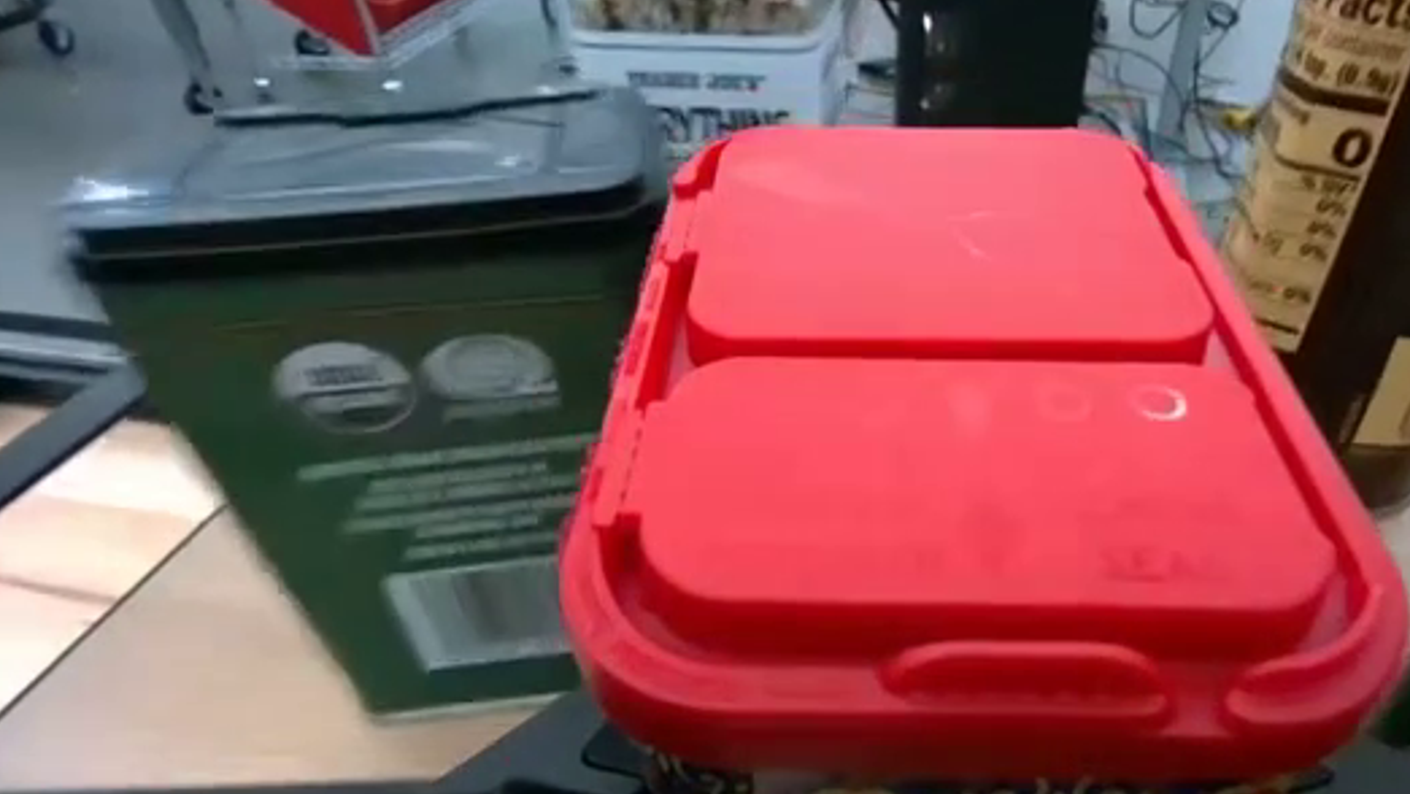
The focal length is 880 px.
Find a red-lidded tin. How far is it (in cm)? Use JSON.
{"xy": [984, 598], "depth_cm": 5.0}
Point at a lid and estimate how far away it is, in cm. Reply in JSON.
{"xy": [544, 160], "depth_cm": 9.2}
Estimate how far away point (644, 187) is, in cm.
9.1
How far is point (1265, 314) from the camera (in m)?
0.146
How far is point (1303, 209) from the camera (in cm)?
13.4
